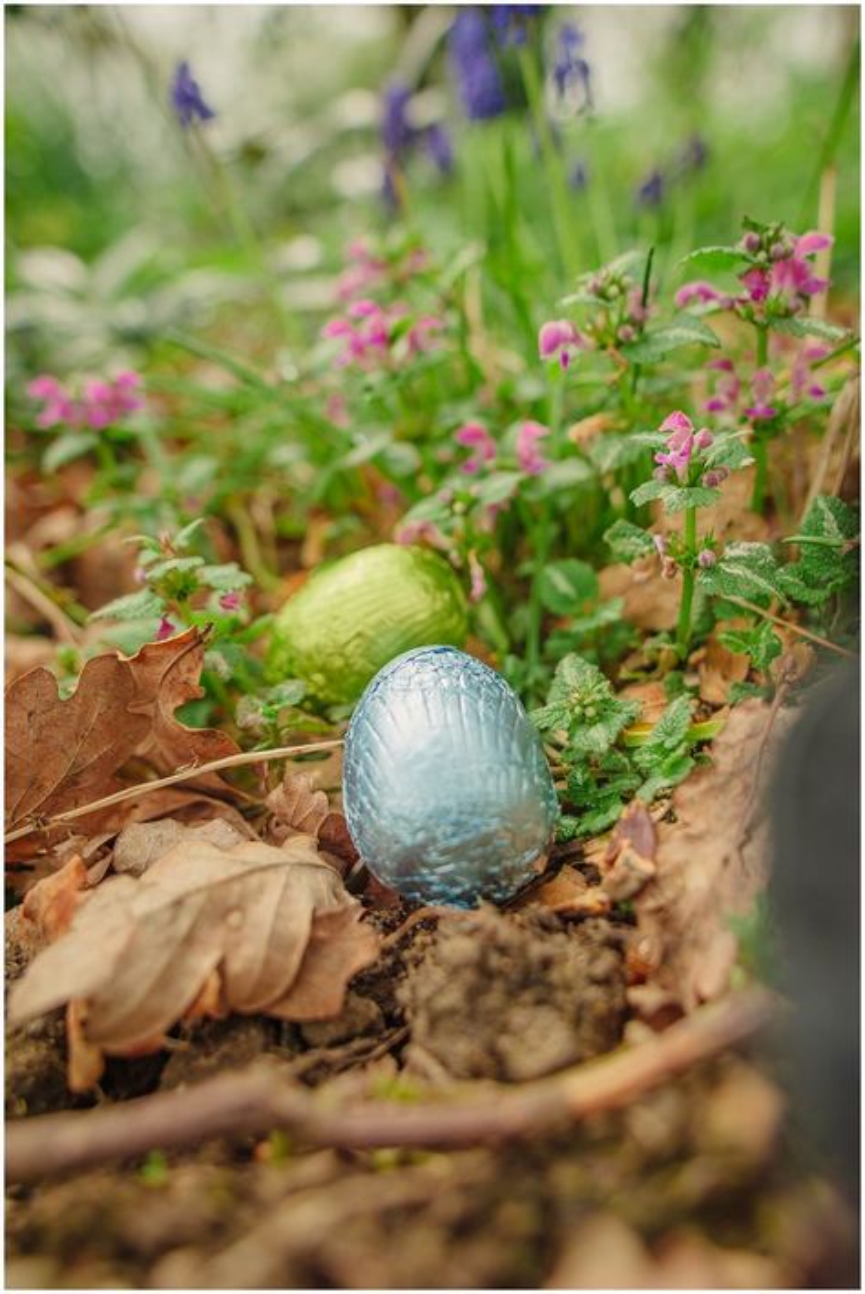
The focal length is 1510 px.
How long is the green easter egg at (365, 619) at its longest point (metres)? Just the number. 0.040
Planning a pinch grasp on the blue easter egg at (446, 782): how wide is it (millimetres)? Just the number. 32
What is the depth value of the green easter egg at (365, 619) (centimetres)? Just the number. 28.7
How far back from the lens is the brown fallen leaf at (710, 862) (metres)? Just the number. 0.227
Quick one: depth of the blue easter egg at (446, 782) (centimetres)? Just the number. 23.2
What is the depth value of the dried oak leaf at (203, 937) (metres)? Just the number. 0.223
